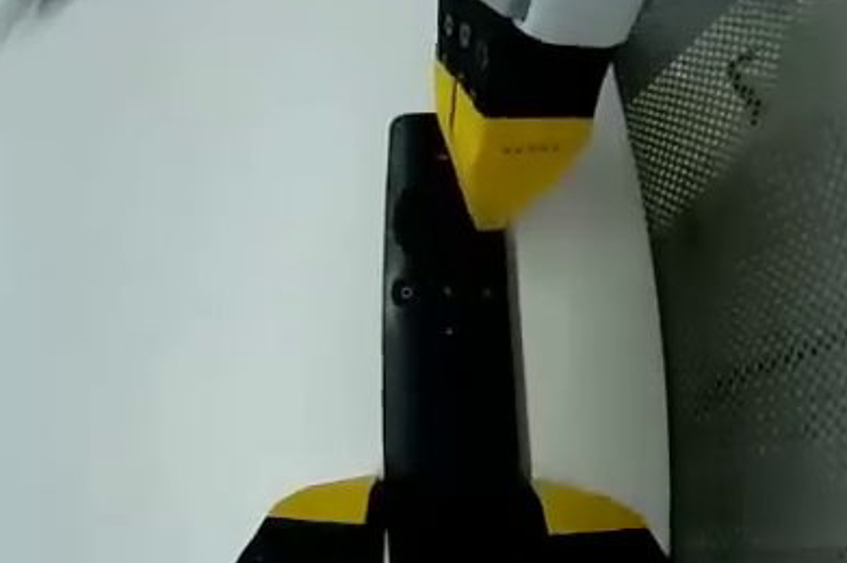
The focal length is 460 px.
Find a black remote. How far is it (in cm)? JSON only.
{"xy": [460, 499], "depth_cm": 10.3}
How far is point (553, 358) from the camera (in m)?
0.136
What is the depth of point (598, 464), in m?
0.122
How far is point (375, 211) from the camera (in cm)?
15.8
